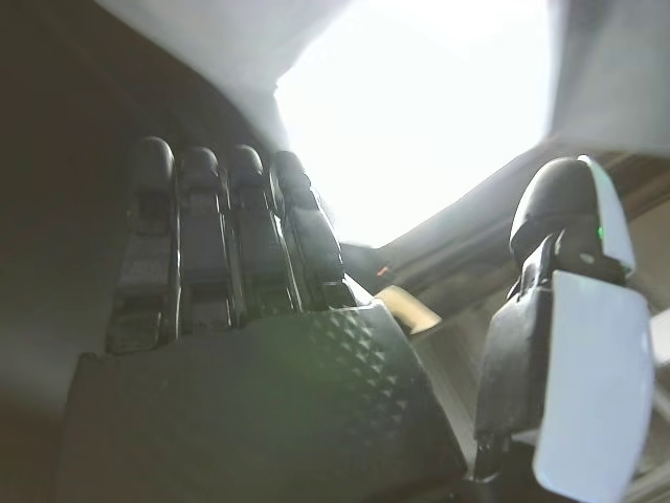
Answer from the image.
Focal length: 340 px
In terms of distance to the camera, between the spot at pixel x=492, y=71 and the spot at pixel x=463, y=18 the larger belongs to the spot at pixel x=492, y=71.
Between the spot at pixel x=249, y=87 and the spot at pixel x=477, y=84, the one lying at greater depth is the spot at pixel x=477, y=84.
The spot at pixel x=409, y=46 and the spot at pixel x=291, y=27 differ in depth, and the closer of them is the spot at pixel x=291, y=27.
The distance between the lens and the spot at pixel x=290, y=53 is 0.455 meters.
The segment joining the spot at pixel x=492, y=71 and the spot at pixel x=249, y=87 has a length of 0.476 meters.
